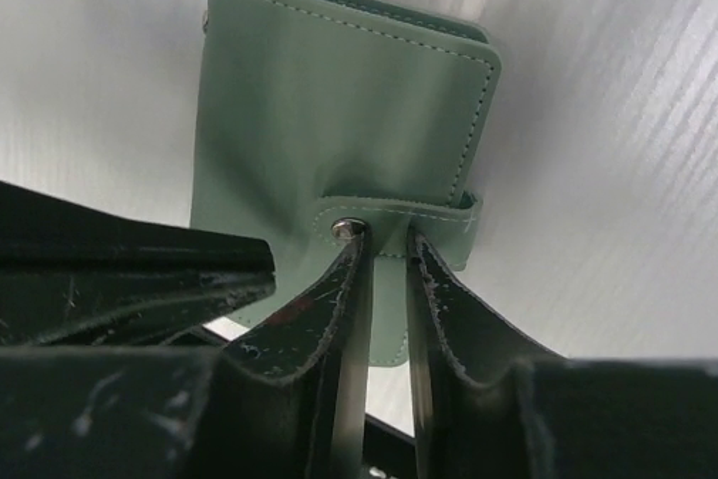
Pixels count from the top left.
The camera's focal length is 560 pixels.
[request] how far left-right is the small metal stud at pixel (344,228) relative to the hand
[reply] Lining my fingers up with the small metal stud at pixel (344,228) takes a sideways move of 1.2cm left.
